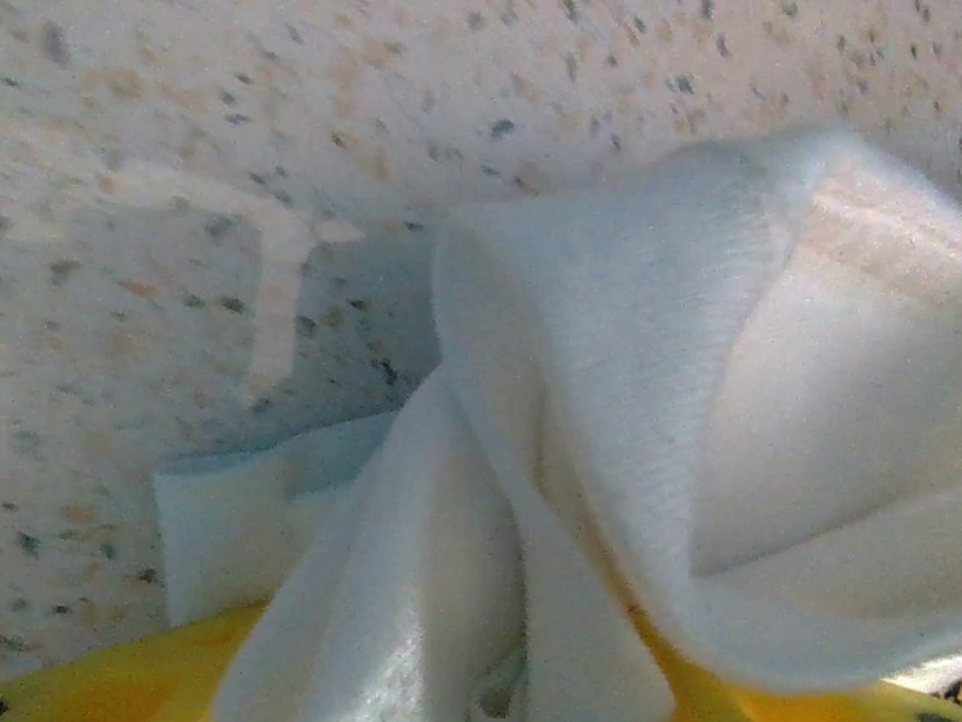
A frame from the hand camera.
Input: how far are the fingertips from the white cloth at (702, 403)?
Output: 4.7 centimeters.
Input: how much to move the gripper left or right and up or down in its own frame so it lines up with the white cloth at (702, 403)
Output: Right 3.1 centimeters, then up 3.6 centimeters.
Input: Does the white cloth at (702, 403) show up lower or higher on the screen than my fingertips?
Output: Higher.
